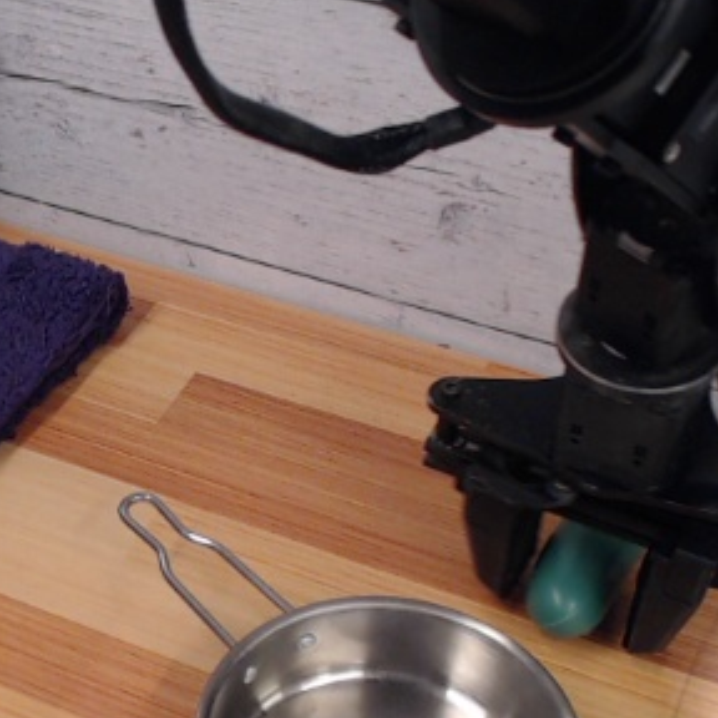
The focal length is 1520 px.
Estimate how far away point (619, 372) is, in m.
0.355
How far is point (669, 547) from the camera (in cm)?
40.0
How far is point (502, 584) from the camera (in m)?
0.447
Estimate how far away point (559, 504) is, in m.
0.419
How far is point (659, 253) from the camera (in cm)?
33.0
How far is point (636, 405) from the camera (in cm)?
36.8
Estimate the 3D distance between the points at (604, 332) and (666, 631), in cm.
10.4
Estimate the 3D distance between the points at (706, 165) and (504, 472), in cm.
13.1
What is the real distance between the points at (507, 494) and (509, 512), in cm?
0.5
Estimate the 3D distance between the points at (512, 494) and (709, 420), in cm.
5.5
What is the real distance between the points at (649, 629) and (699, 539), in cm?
3.8
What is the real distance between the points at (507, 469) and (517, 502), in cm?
1.0
